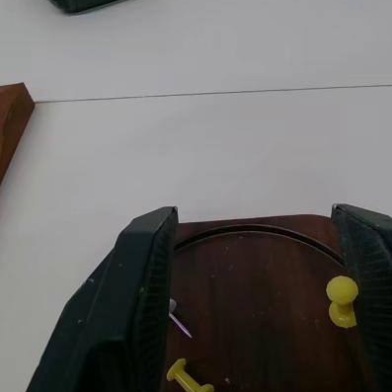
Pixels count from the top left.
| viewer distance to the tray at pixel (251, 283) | 135 mm |
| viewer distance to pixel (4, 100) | 214 mm |
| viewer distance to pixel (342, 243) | 100 mm |
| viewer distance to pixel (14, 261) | 158 mm |
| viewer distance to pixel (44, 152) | 203 mm |
